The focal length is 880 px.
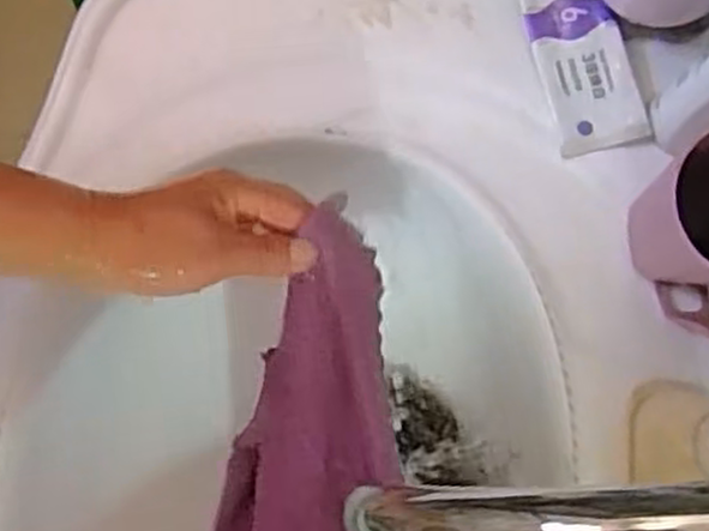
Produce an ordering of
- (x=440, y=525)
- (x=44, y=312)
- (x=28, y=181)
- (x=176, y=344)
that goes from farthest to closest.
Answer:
1. (x=176, y=344)
2. (x=44, y=312)
3. (x=28, y=181)
4. (x=440, y=525)

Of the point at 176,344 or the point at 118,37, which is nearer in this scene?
the point at 118,37

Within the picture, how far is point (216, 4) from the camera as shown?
52.3cm

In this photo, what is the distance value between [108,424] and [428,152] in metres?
0.290

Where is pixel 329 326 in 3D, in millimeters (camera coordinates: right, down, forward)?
(-13, 29, 435)

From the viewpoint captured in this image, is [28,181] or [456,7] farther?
[456,7]

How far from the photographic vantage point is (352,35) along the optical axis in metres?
0.532

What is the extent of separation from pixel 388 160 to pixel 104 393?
260 millimetres

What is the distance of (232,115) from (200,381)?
0.215 m

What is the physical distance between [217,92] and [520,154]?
0.186 meters

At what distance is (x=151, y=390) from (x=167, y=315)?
5.4 centimetres

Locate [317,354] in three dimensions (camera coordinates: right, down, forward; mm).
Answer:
(-19, 42, 435)

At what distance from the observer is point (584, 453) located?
49.9 centimetres

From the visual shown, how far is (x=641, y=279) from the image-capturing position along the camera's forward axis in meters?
0.517

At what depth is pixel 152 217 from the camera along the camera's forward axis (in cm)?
40.6

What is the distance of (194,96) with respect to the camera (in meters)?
0.514

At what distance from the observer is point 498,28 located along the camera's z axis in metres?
0.533

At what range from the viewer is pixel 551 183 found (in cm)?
53.1

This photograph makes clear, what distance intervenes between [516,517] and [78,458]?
43.1 centimetres

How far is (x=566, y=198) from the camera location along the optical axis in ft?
1.740

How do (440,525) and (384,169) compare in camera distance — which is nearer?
(440,525)

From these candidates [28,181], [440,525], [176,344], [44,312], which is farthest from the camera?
[176,344]

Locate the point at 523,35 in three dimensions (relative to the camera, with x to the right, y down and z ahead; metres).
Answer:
(0.103, -0.141, 0.532)
